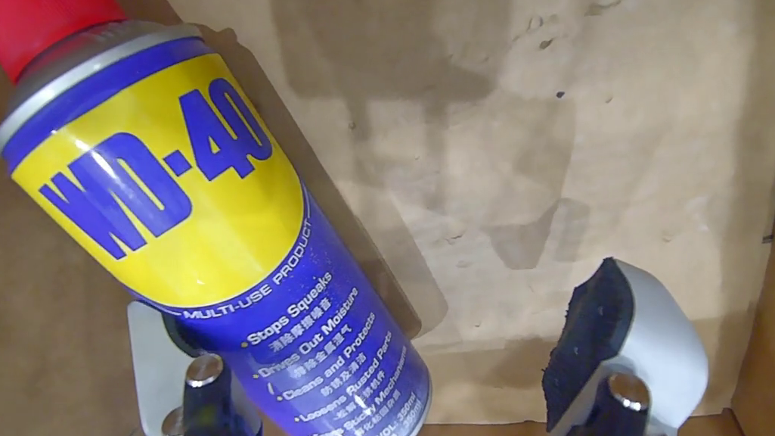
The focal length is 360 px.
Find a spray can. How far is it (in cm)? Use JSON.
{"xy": [131, 133], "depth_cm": 7.6}
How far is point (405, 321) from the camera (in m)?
0.175
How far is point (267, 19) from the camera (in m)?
0.105
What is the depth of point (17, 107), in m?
0.071
